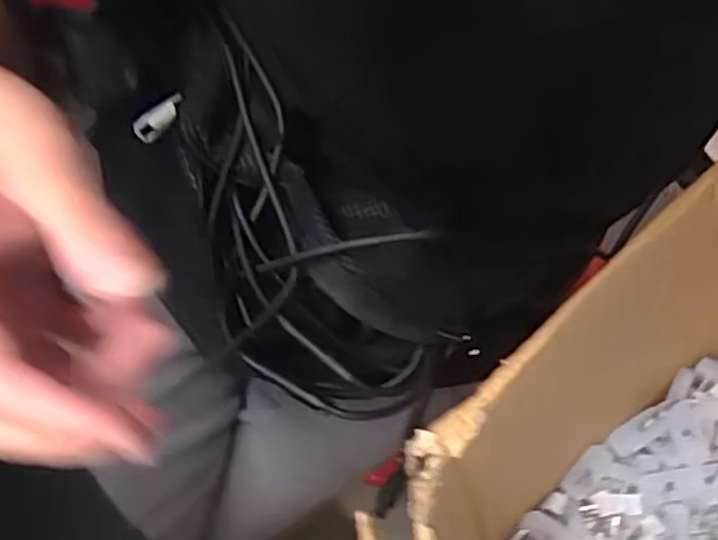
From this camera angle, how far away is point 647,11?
383 millimetres

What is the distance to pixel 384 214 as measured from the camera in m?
0.437

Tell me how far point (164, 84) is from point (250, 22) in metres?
0.056

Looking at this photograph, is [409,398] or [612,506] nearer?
[409,398]

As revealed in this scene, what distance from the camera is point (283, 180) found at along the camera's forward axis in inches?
16.84

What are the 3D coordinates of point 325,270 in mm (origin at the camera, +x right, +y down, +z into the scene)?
(-17, 1, 399)

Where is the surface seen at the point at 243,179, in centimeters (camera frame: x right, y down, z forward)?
(-6.2, -4.8, 42.5)

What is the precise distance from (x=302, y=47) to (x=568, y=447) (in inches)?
11.75

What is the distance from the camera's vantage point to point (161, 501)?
43.9 cm

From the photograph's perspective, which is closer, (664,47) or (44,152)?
(44,152)

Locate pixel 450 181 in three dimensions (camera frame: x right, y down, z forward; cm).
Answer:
(5.3, -4.9, 43.6)

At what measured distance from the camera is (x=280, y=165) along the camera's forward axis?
0.426 meters

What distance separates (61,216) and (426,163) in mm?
248

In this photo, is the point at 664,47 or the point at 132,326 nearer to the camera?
the point at 132,326

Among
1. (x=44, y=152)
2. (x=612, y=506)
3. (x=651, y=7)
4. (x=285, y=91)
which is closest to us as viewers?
(x=44, y=152)

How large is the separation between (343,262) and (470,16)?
0.151 metres

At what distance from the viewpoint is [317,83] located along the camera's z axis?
42.9 centimetres

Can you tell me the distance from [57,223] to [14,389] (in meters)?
0.050

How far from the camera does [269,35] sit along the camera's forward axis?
1.381 feet

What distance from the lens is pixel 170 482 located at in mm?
444

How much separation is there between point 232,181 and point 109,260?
0.669ft

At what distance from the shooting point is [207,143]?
0.419m

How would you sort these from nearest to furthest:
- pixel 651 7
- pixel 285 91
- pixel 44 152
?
pixel 44 152 < pixel 651 7 < pixel 285 91
